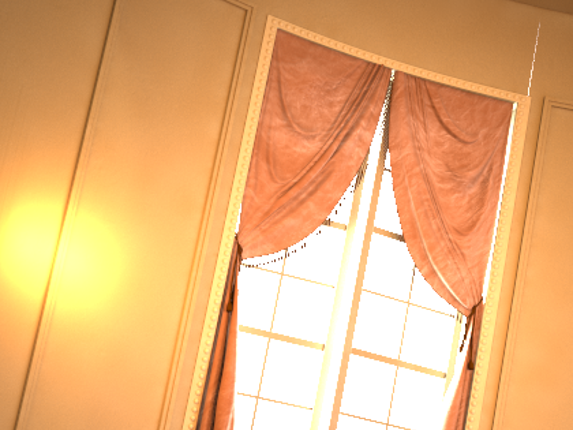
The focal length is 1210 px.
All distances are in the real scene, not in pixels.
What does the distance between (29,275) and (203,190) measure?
3.13ft

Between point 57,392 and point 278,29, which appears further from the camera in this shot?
point 278,29

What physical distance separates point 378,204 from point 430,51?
2.73ft

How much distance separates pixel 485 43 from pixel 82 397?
276 centimetres

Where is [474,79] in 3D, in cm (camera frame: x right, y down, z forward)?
(96, -69, 622)

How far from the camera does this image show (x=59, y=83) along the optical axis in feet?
17.2

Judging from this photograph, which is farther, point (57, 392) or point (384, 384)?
point (384, 384)

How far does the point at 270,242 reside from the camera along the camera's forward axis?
575 cm

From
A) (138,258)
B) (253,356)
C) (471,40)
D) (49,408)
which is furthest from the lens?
(471,40)

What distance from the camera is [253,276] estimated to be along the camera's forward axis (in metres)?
5.93

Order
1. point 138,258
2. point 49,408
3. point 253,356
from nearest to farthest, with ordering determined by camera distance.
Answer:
1. point 49,408
2. point 138,258
3. point 253,356

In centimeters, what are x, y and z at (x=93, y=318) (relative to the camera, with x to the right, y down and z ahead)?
(-83, 45, 525)

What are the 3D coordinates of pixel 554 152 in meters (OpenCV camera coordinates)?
(1.37, -0.32, 6.17)

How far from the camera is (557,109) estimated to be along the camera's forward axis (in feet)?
20.4

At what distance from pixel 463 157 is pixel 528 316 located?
858mm

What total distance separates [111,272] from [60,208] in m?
0.36

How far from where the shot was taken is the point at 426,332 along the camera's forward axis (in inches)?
239

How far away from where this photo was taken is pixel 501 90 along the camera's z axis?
6223 millimetres

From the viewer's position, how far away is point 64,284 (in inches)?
204

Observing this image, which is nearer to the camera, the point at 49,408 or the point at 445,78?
the point at 49,408

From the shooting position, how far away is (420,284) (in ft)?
19.5

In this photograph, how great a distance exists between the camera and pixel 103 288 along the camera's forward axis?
17.4 feet

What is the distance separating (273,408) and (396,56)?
1.87 m
